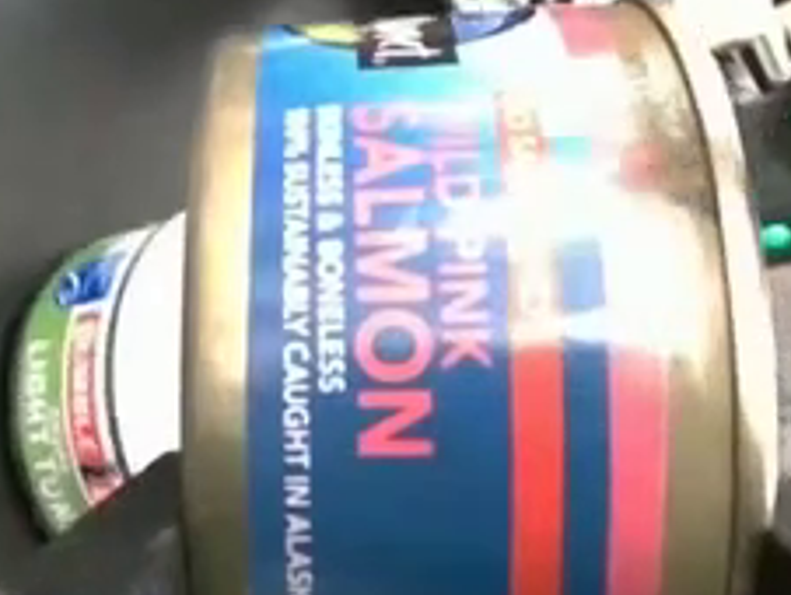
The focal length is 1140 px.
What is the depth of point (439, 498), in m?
0.09
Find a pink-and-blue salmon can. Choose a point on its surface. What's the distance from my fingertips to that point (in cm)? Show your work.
Where the fingertips would meet: pixel (443, 512), depth ≈ 10.9 cm
Pink-and-blue salmon can: pixel (484, 341), depth ≈ 8.6 cm
Forward = object depth - fingertip depth = 8.6 - 10.9 = -2.3 cm
Right of the fingertips ≈ 0.1 cm
Down from the fingertips ≈ -1.7 cm
Straight-line distance = √(forward² + right² + down²) = √((-2.3)² + 0.1² + (-1.7)²) = 2.9 cm
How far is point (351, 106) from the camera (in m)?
0.10
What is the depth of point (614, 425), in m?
0.09
